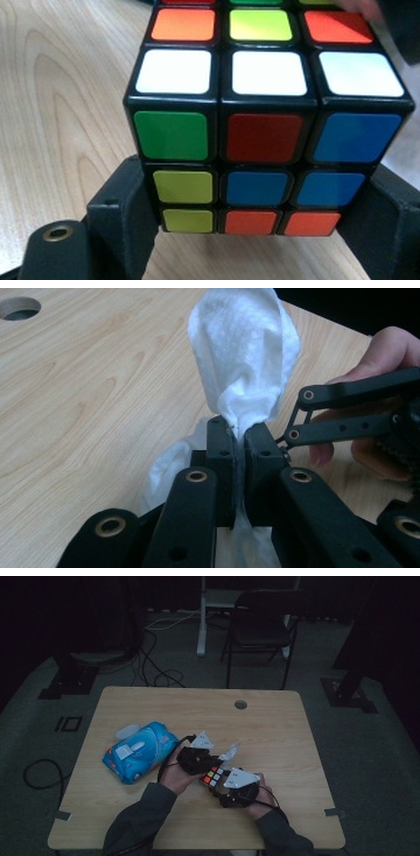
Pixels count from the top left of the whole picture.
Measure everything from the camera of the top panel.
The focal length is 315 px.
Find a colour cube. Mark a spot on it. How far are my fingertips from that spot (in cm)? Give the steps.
Where the fingertips would meet: at (240, 178), depth: about 11.2 cm
Colour cube: at (263, 110), depth: about 5.8 cm
Ahead = object depth - fingertip depth = 5.8 - 11.2 = -5.4 cm
Right of the fingertips: about 0.0 cm
Down from the fingertips: about -1.6 cm
Straight-line distance = sqrt(ahead^2 + right^2 + down^2) = sqrt((-5.4)^2 + 0.0^2 + (-1.6)^2) = 5.6 cm
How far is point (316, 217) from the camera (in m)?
0.086
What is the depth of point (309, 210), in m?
0.083
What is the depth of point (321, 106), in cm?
5.7
